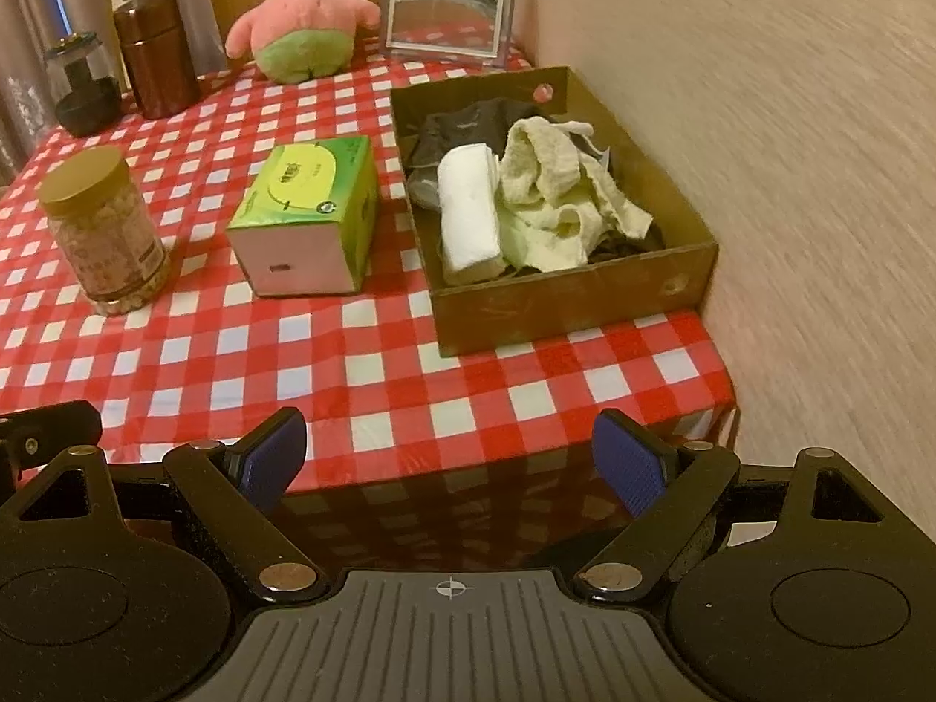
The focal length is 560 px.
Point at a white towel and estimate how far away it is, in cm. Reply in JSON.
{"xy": [473, 257], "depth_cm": 42.4}
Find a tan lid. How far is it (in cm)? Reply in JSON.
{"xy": [93, 173], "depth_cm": 41.4}
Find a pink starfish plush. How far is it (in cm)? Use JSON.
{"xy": [300, 33], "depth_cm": 74.1}
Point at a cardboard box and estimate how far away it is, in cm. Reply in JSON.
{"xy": [300, 234], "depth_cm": 41.5}
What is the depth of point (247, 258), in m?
0.434
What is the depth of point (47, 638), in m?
0.040
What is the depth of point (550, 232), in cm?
44.1
